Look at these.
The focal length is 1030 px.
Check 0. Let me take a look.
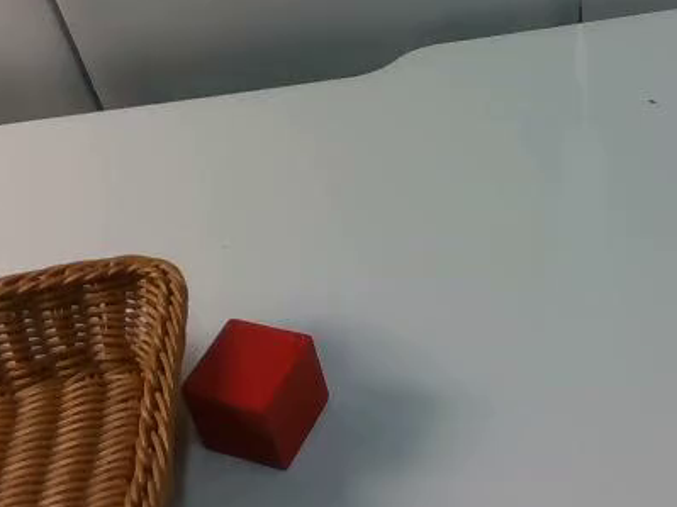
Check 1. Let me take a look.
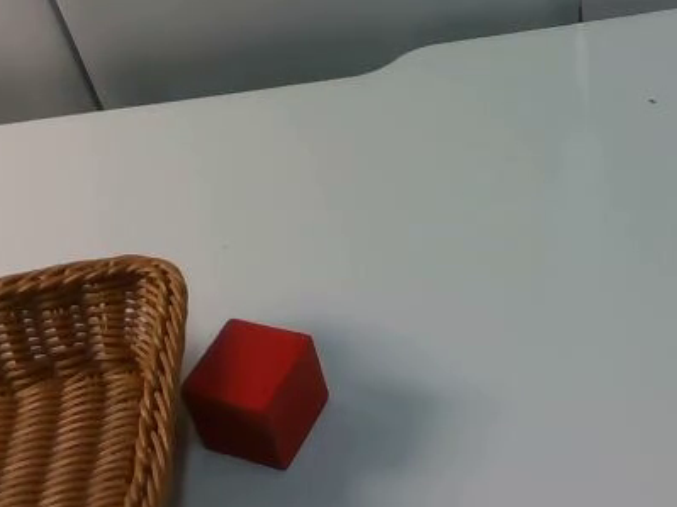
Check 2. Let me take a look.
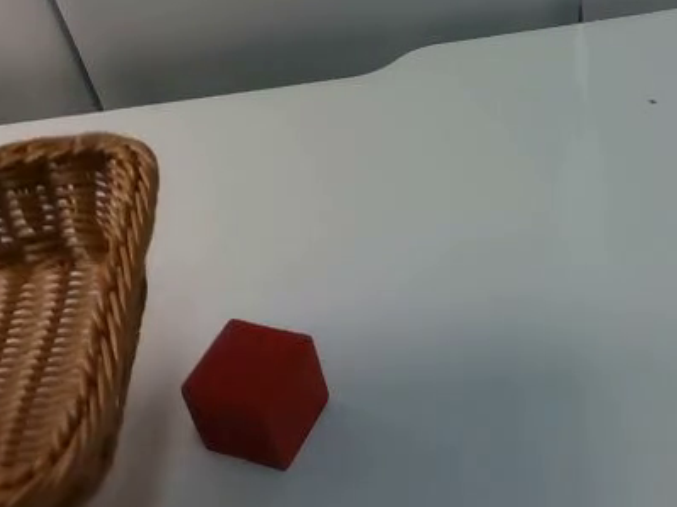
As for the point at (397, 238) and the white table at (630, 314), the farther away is the point at (397, 238).
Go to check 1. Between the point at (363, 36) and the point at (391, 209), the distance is 231 mm.
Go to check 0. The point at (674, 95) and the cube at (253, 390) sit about 373 mm from each other.
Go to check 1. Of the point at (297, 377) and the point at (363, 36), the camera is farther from the point at (363, 36).
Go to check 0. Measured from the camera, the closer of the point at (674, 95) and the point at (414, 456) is the point at (414, 456).
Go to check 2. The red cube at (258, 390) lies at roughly 495 mm from the camera.
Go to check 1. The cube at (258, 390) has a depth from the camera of 495 mm.
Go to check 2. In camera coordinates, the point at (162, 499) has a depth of 519 mm.
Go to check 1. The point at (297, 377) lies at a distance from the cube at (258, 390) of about 25 mm.
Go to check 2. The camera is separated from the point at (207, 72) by 864 mm.
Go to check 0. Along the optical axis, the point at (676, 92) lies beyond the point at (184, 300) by 155 mm.
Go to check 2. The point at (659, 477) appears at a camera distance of 471 mm.
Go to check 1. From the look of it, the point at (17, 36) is 851 mm from the camera.
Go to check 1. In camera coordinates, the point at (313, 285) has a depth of 616 mm.
